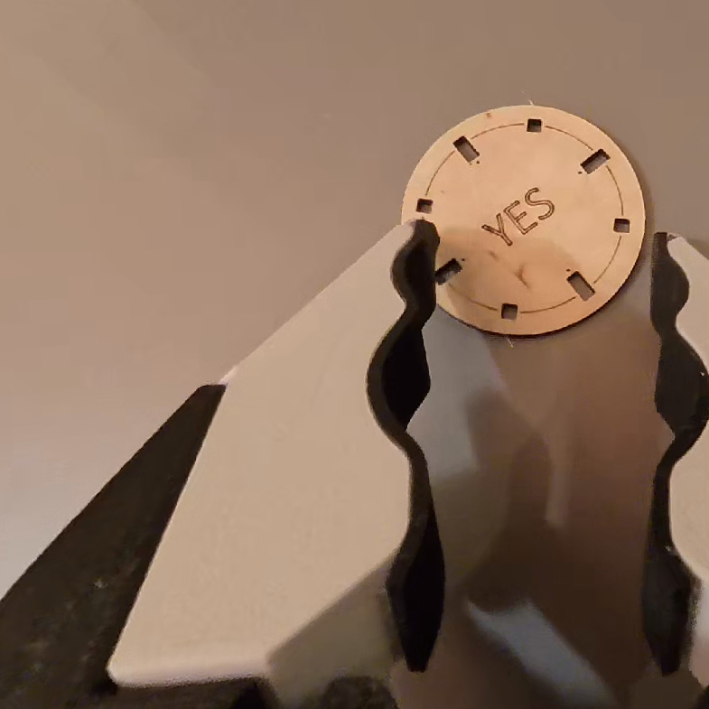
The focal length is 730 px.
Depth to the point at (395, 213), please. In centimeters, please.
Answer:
16.4 cm.
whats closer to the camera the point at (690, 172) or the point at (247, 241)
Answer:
The point at (690, 172).
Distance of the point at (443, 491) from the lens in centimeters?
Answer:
15.0 cm.
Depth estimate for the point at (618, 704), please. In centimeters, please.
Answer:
13.2 cm.
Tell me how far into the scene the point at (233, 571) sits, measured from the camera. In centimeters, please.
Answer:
7.8 cm.
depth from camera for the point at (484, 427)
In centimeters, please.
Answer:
14.9 cm.
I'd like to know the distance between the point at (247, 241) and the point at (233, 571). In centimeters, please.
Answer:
10.6 cm.
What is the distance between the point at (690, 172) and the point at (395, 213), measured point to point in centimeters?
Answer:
6.7 cm.
